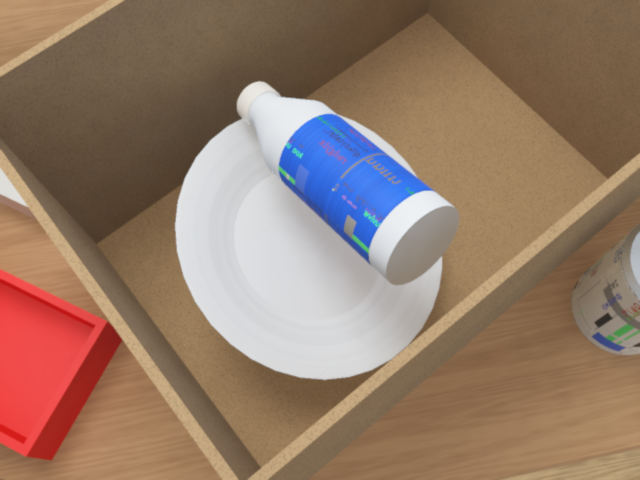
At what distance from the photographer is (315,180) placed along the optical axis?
16.19 inches

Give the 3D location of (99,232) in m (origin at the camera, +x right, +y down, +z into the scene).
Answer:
(-0.180, -0.006, 0.556)

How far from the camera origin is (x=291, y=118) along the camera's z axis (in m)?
0.432

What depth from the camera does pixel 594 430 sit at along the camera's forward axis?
1.664ft

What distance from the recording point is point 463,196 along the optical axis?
575 mm

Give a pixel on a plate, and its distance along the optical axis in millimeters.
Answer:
[287, 269], 490 millimeters

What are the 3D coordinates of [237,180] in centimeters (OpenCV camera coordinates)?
(-5.9, -4.3, 49.1)

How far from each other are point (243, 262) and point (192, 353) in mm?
100

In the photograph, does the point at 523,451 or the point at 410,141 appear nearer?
the point at 523,451

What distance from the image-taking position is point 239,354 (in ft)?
1.740

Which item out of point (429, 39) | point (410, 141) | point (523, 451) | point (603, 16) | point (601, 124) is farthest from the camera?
point (429, 39)

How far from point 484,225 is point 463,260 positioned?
0.036m

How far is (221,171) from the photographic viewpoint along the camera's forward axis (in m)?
0.484

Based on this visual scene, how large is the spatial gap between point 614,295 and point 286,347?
0.224 m

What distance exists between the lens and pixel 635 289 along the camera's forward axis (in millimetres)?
435

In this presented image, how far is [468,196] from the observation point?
0.575 m

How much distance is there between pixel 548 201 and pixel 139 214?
1.128 feet

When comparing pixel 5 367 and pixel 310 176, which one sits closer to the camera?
pixel 310 176
